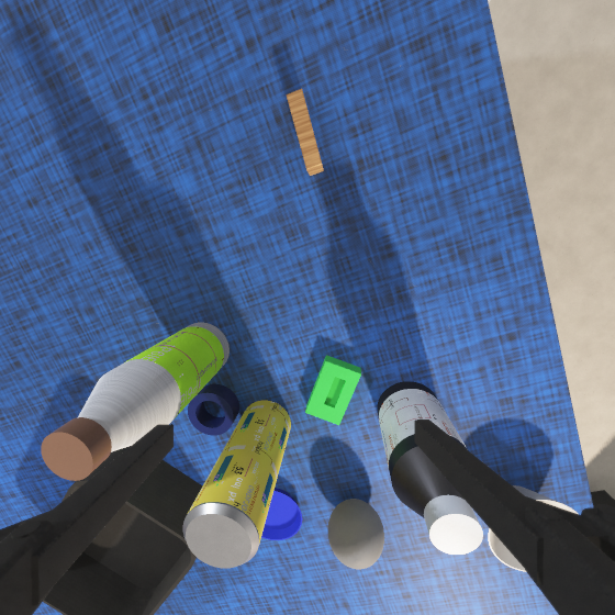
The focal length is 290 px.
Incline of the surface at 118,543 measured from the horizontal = 0 deg
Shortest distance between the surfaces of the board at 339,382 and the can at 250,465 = 0.8 in
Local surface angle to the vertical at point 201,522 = 89 deg
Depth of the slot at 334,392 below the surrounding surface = 0.2 in
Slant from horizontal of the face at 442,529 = 0 deg
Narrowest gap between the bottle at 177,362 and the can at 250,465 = 2.0 in
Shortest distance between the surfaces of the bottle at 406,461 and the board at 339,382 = 1.2 in
